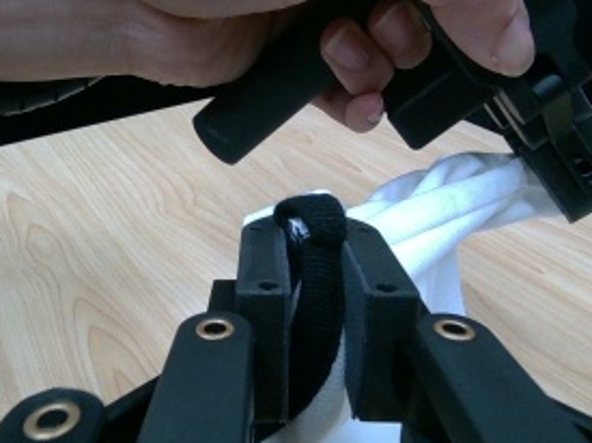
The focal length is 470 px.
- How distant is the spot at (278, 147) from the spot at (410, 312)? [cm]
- roughly 42.3 cm
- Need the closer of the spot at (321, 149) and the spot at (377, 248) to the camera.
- the spot at (377, 248)
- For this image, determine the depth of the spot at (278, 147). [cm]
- roughly 48.6 cm
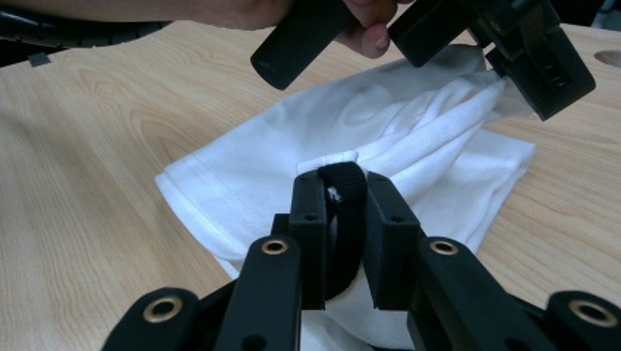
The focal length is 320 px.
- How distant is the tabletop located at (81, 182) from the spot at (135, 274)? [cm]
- roughly 10.5 cm
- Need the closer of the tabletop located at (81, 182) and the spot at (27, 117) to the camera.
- the tabletop located at (81, 182)
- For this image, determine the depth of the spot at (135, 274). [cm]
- roughly 16.8 cm
